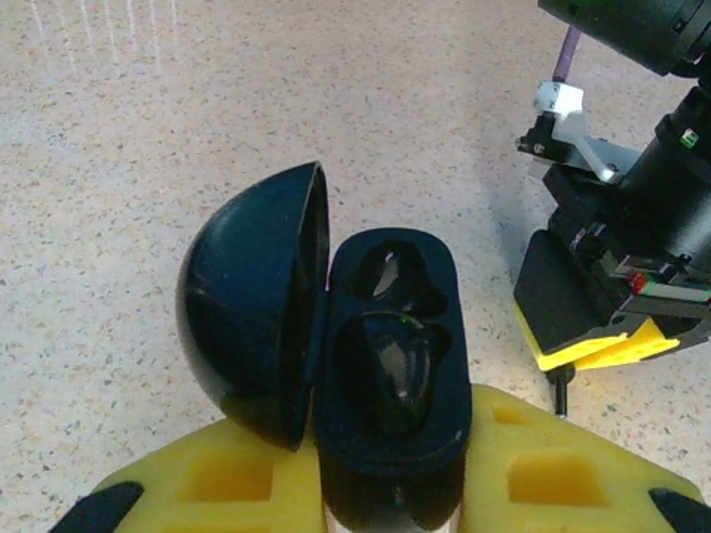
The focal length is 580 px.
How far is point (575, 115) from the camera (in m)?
0.30
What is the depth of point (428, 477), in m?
0.06
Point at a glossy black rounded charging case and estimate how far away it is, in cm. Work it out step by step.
Location: (371, 343)
Opposite edges: (215, 213), (463, 452)
Span in the image = sqrt((463 - 215)^2 + (452 - 213)^2) = 344 px
Real span: about 4.4 cm
Depth = focal length * real span / span in the image = 580 * 4.4 / 344 = 7.4 cm
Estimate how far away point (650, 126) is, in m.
0.49
